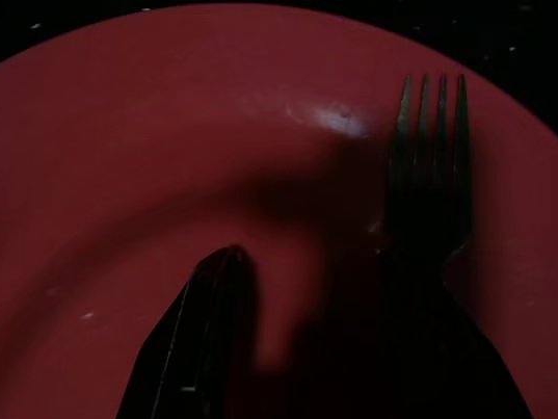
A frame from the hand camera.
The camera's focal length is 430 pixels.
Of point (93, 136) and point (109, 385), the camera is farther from point (93, 136).
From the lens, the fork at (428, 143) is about 10.8 centimeters away.
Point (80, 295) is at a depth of 10.5 centimeters.
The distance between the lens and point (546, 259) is 10.3 centimeters.
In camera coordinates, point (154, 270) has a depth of 10.9 centimeters.
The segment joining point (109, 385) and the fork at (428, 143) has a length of 9.7 centimeters.
